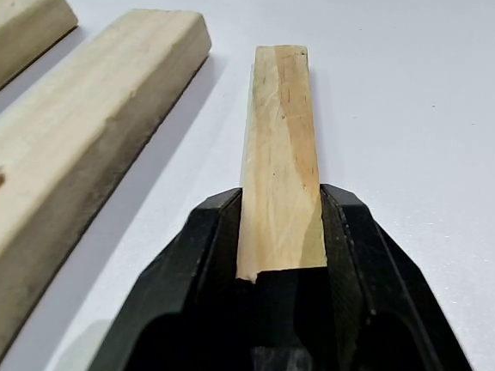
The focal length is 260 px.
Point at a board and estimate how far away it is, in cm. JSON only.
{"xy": [281, 225], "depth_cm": 8.7}
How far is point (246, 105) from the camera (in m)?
0.130
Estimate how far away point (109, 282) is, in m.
0.083
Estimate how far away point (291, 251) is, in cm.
8.2
